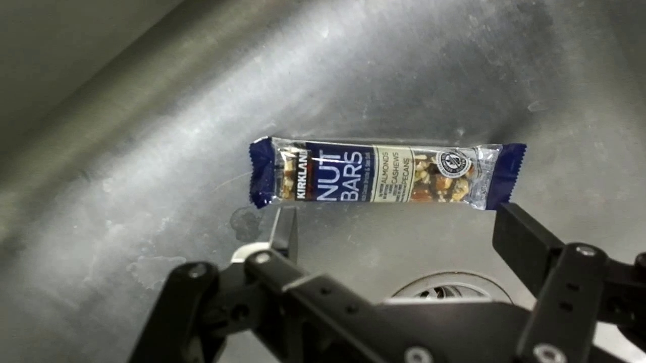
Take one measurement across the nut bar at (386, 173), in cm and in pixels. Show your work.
Actual span: about 16.1 cm
Edge pixels: (252, 172), (517, 174)
Span in pixels = sqrt((517 - 252)^2 + (174 - 172)^2) = 265 px
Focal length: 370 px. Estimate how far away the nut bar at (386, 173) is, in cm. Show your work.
Depth = focal length * actual span / span in pixels = 370 * 16.1 / 265 = 22.5 cm
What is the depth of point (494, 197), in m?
0.233
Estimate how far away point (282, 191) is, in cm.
21.8
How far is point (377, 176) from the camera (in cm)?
21.2
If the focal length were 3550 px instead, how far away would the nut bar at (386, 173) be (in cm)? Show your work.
Depth = focal length * actual span / span in pixels = 3550 * 16.1 / 265 = 215.7 cm
